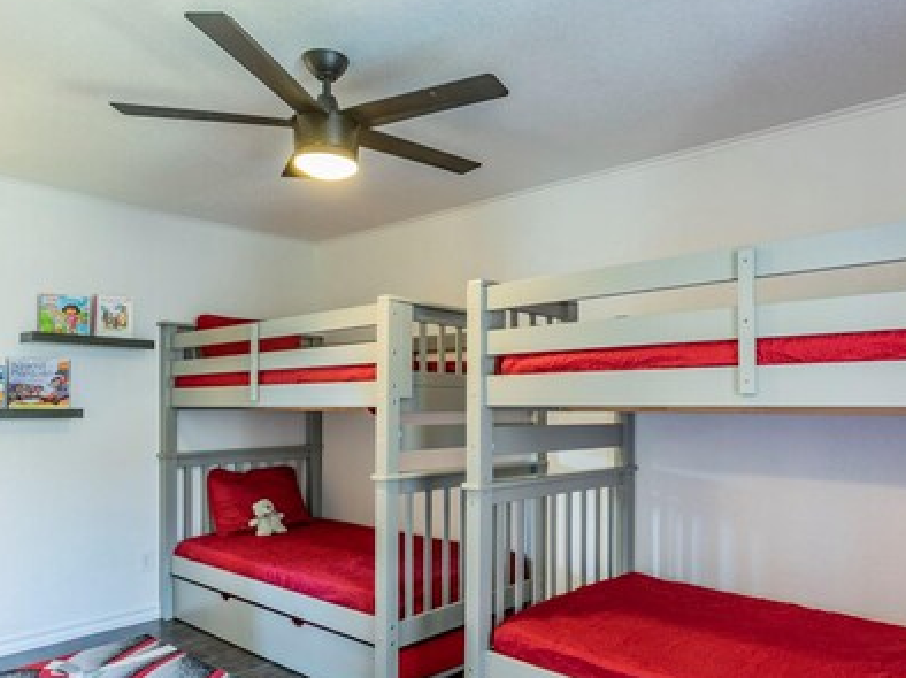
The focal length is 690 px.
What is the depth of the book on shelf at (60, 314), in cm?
376.0
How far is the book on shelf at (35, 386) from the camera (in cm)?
367.8
